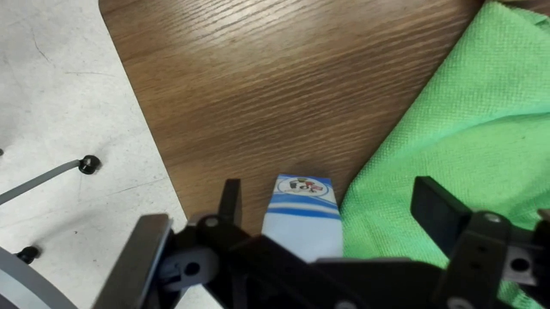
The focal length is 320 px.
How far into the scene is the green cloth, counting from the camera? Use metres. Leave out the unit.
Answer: 0.197
